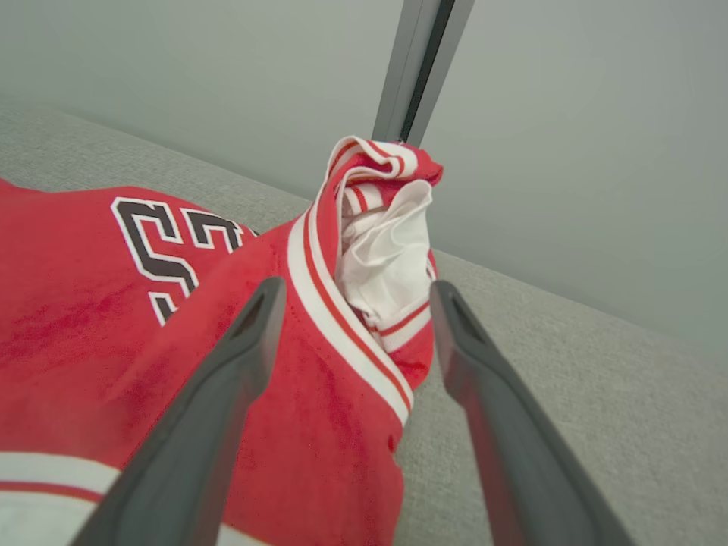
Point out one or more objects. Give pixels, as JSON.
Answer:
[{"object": "collar", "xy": [378, 227]}]

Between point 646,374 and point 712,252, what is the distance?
0.311 metres

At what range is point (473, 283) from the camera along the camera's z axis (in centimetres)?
27.0

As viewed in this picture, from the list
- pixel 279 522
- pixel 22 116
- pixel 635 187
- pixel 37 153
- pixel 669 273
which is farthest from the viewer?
pixel 669 273

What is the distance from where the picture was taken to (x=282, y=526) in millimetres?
135

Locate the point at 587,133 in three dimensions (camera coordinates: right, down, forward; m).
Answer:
(0.235, -0.147, 0.385)

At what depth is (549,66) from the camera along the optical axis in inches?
13.88

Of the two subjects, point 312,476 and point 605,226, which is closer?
point 312,476

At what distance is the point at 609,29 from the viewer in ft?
1.057

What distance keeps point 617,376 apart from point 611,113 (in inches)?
10.87

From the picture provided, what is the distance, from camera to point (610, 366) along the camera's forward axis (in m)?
0.243

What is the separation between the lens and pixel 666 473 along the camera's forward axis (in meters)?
0.196

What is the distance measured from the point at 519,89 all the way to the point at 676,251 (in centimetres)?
28.5

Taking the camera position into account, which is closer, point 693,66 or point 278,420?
point 278,420

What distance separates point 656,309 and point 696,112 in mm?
269

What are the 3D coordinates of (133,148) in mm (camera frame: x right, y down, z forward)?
(-180, -98, 285)

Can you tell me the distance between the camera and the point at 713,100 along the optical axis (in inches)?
13.25

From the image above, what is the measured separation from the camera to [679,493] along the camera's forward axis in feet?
0.624
